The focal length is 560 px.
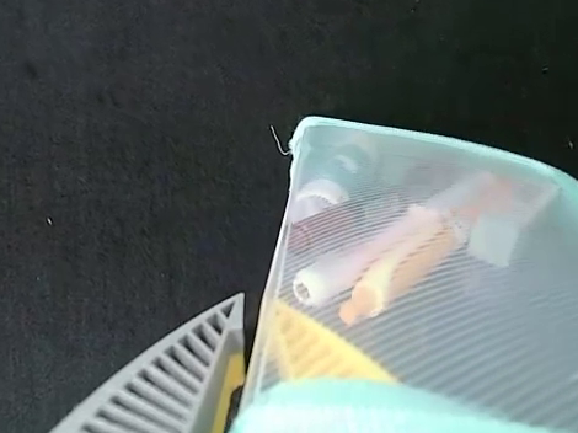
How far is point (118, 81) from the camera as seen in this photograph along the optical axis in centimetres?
23.6

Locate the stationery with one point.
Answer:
(391, 262)

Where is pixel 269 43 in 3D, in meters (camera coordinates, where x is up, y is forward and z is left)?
(0.072, 0.234, 0.008)

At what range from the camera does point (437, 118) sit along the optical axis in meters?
0.239

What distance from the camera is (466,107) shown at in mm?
238

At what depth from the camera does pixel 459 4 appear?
0.231 meters

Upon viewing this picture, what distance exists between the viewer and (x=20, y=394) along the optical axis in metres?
0.259

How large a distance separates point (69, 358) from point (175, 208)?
0.086 metres

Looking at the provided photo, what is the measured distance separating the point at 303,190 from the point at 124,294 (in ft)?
0.308

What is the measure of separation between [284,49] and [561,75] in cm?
11.6

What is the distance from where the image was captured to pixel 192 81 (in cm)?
23.6

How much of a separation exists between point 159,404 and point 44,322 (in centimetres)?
18.0

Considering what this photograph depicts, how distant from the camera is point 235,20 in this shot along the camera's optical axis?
23.2 centimetres

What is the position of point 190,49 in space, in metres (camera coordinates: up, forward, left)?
(0.070, 0.234, 0.041)

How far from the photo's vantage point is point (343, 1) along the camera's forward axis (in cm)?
23.1

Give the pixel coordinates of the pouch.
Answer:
(453, 304)
